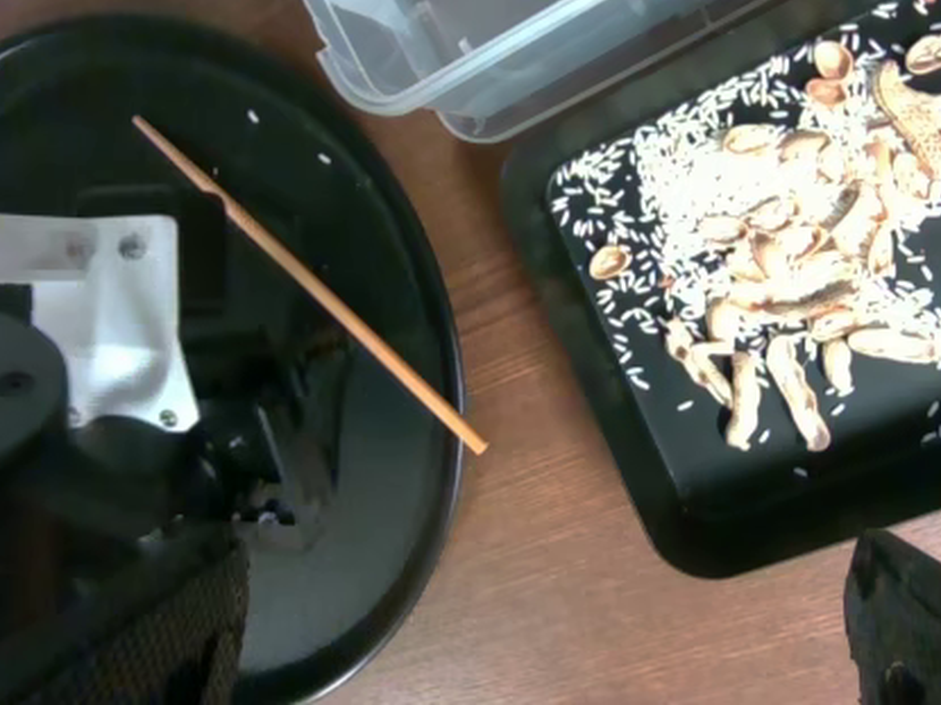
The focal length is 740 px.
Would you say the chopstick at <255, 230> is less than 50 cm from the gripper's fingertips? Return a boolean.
True
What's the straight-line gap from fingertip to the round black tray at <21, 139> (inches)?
About 16.5 in.
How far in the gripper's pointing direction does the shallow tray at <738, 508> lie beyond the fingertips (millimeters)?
Still 177 mm.
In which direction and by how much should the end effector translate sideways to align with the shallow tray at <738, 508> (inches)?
Approximately 3.2 in right.
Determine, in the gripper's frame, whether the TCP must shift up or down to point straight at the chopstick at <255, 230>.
It's down in the gripper's frame.
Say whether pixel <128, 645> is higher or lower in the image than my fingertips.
In the image, pixel <128, 645> appears lower than the fingertips.
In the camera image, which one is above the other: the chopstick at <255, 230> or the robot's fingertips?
The chopstick at <255, 230> appears above the robot's fingertips in the camera image.
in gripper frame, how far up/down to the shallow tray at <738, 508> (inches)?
Move 5.6 in down.
